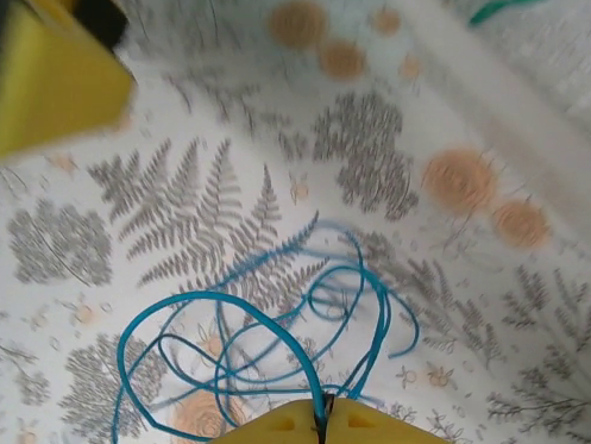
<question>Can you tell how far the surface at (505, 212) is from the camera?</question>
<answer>258 mm</answer>
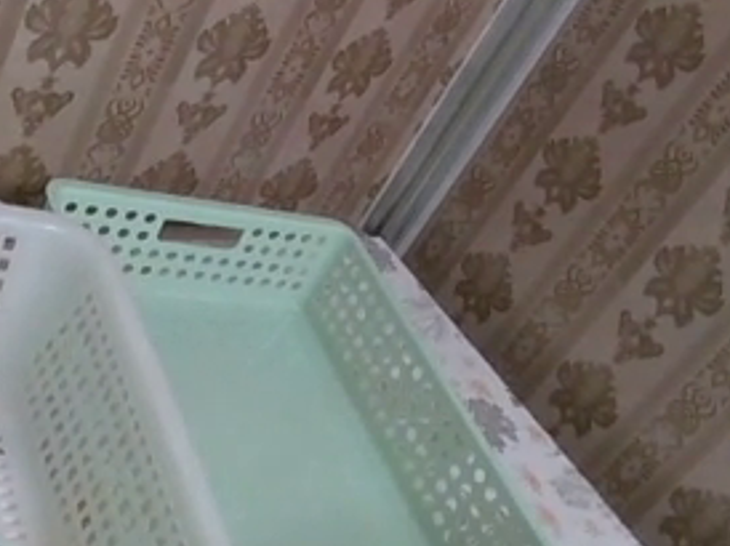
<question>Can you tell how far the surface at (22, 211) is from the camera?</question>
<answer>581 mm</answer>
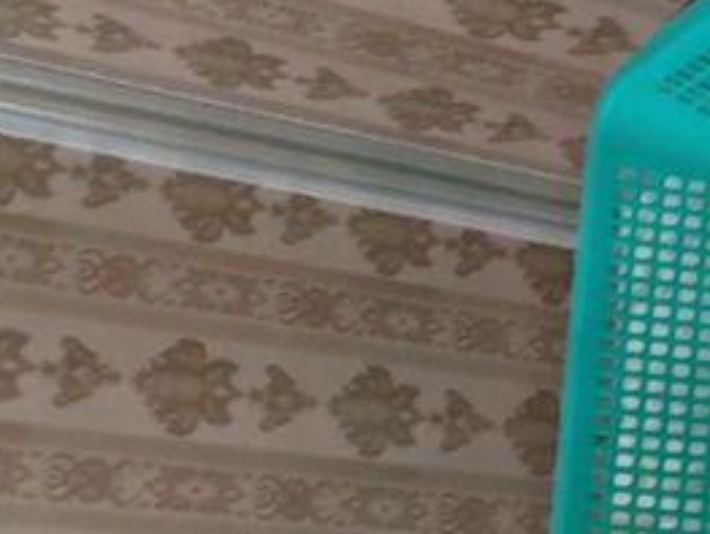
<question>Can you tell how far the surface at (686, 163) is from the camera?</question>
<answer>588 mm</answer>
